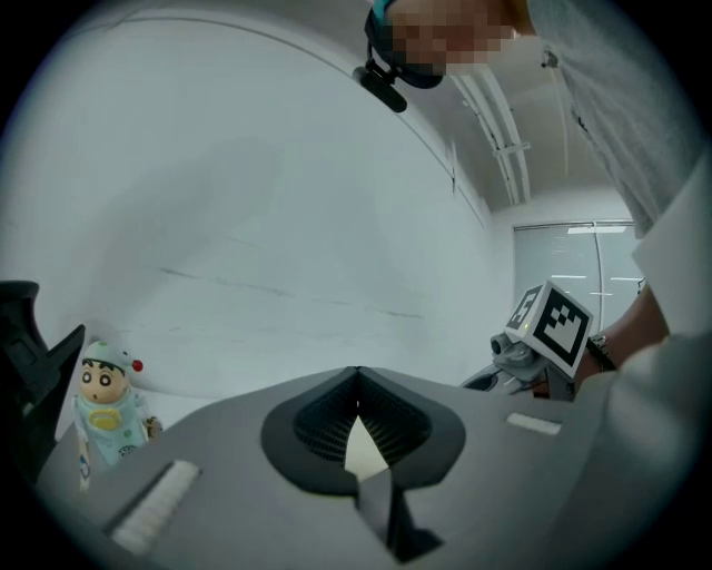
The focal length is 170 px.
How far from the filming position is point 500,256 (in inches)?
67.75

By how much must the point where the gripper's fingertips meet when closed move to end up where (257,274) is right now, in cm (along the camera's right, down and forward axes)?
(-25.3, -7.4, 27.8)

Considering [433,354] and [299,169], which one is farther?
[433,354]

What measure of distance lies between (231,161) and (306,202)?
8.86 inches

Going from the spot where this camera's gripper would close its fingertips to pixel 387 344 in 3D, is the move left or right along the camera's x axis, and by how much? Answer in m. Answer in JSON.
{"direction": "right", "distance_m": 0.137}

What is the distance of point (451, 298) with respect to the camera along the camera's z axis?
1.086 meters

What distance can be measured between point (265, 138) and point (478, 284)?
6.397 feet

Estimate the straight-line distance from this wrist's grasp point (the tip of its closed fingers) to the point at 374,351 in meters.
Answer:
0.607

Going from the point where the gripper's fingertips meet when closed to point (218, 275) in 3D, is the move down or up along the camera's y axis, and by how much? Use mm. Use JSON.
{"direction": "up", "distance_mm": 71}

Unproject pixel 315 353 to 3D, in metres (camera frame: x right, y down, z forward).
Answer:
(-0.126, 0.226, 0.506)

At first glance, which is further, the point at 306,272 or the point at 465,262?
the point at 465,262

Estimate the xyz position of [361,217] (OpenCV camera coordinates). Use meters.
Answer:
(0.021, -0.227, 0.560)

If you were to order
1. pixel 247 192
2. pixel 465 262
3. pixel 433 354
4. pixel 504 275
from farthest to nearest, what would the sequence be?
1. pixel 504 275
2. pixel 465 262
3. pixel 433 354
4. pixel 247 192

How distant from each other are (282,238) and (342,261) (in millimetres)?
198

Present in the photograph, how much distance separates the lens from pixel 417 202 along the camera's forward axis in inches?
29.58

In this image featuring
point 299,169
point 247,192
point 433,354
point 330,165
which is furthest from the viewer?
point 433,354

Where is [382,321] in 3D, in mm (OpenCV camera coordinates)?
(113, 160, 682)

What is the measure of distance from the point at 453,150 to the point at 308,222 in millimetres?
1379

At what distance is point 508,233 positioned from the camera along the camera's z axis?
1.649m

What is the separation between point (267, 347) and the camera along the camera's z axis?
417 mm

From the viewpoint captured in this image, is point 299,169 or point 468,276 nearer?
point 299,169

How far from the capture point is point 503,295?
167.9 centimetres

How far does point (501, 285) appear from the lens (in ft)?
5.577

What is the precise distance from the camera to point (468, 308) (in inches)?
53.68

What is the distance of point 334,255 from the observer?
0.516m

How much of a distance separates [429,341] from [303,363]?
2.629ft

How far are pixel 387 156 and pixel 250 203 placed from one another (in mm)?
574
